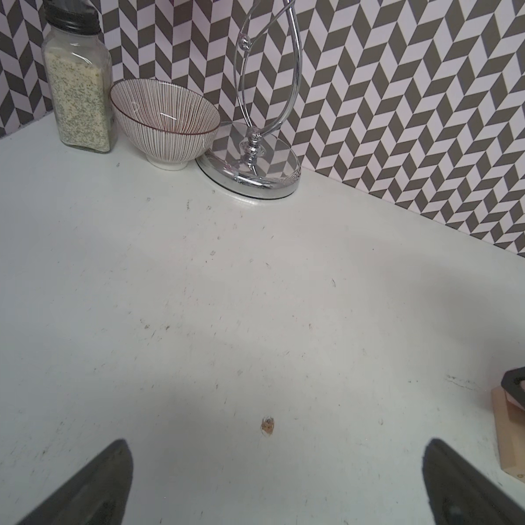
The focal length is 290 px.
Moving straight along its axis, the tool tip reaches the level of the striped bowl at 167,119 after 36.3 centimeters.
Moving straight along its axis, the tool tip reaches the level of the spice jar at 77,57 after 27.1 centimeters.
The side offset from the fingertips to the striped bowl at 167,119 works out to 12.6 centimeters left.
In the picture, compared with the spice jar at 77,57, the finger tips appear lower.
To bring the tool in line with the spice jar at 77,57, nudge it left.
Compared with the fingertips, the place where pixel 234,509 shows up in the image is lower.
